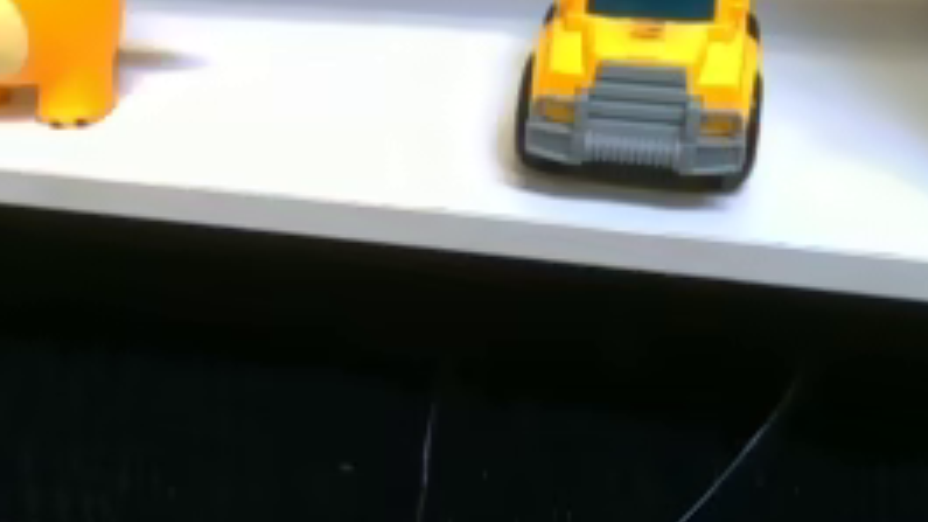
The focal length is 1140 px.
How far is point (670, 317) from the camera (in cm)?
41.7
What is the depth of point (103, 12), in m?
0.34
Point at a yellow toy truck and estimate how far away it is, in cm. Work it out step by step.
Pixel: (646, 89)
Opposite edges: (550, 11), (756, 31)
Apparent span = √((756 − 550)² + (31 − 11)²) = 207 px
True span ≈ 5.2 cm
Depth = focal length × true span ÷ apparent span = 1140 × 5.2 ÷ 207 = 28.6 cm
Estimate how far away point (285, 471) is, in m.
0.35
